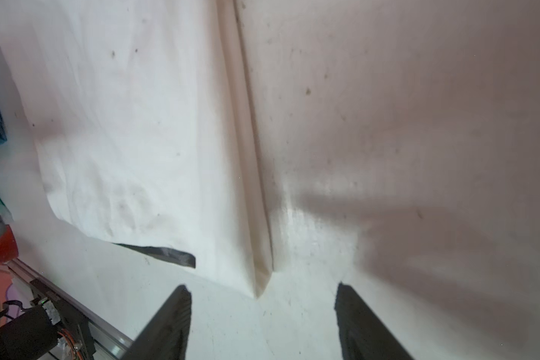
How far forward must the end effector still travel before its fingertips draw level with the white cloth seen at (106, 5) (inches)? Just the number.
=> 3.2
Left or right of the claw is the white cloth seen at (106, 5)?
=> left
